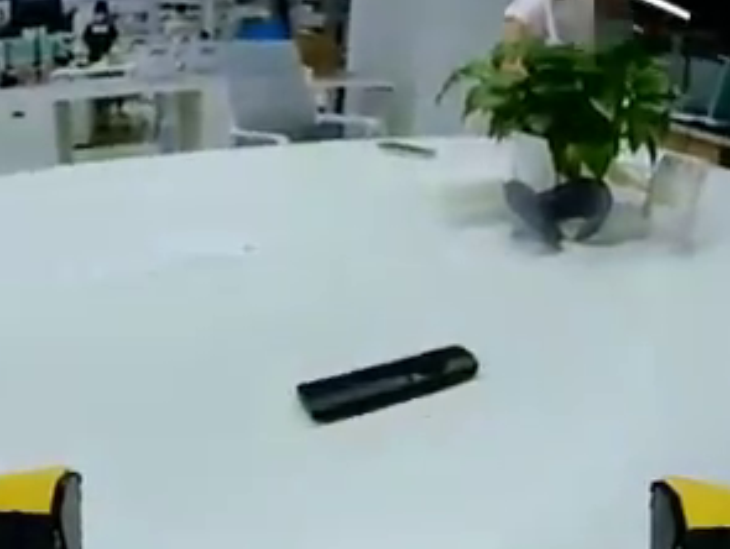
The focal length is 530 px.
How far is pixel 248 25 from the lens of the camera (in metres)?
2.816

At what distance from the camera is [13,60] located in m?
3.566

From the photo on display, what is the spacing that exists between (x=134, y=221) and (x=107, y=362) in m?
0.348

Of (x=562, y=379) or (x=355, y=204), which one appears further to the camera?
(x=355, y=204)

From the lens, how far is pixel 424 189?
92.2cm

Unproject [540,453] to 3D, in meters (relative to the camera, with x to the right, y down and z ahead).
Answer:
(0.124, 0.131, 0.345)

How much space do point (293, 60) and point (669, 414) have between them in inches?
78.07

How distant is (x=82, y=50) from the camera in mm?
3923

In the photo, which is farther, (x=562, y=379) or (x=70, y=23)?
(x=70, y=23)

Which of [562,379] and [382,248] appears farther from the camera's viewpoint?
[382,248]

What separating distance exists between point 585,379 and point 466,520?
0.194 meters

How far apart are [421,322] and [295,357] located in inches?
5.25

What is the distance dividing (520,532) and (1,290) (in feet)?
1.837

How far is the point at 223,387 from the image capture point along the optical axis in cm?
40.0

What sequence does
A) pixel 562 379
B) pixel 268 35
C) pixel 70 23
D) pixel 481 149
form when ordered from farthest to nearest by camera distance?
pixel 70 23, pixel 268 35, pixel 481 149, pixel 562 379

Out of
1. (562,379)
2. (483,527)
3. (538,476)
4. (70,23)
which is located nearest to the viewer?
(483,527)

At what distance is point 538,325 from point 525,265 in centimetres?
14.5

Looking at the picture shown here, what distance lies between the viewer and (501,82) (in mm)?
755

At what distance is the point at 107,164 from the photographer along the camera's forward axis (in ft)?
3.175

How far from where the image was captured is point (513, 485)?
1.049 feet

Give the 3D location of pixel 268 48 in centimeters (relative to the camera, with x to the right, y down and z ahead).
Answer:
(-39.9, -91.5, 196.6)

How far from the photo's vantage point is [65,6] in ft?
12.525

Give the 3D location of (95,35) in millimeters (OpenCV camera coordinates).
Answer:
(-2480, -2105, 3939)
